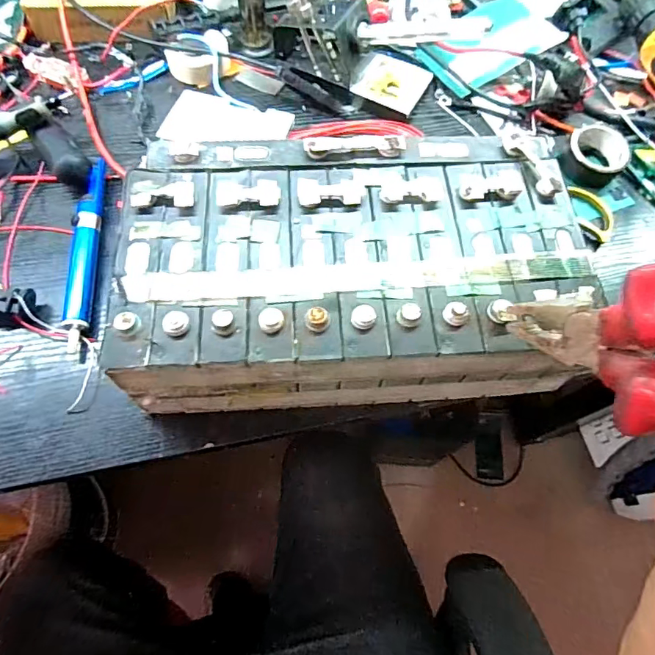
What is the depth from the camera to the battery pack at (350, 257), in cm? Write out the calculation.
Edge pixels: (107, 304), (604, 297)
Real size across the view ≈ 37.1 cm
Size in the image = √((604 − 107)² + (304 − 297)²) = 497 px
Focal length ≈ 470 px
Distance from the camera = focal length × real size / size in the image = 470 × 37.1 / 497 = 35.1 cm
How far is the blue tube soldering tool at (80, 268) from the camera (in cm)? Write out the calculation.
Edge pixels: (96, 159), (72, 354)
Real size across the view ≈ 17.0 cm
Size in the image = √((96 − 72)² + (354 − 159)²) = 196 px
Distance from the camera = focal length × real size / size in the image = 470 × 17.0 / 196 = 40.8 cm
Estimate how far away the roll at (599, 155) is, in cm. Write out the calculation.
Edge pixels: (560, 157), (631, 157)
Real size across the view ≈ 7.0 cm
Size in the image = 631 − 560 = 71 px
Distance from the camera = focal length × real size / size in the image = 470 × 7.0 / 71 = 46.3 cm
